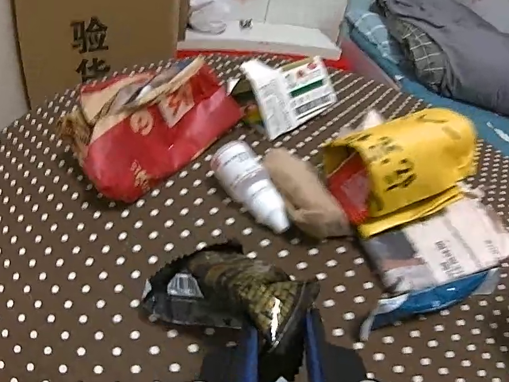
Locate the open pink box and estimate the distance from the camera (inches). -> There isn't an open pink box in this view.
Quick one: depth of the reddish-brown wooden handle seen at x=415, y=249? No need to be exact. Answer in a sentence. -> I don't see the reddish-brown wooden handle anywhere in the frame.
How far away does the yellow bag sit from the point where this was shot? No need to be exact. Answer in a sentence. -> Its depth is about 7 inches.
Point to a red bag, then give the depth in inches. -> x=156, y=136, 8 inches
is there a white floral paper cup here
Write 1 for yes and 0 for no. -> 0
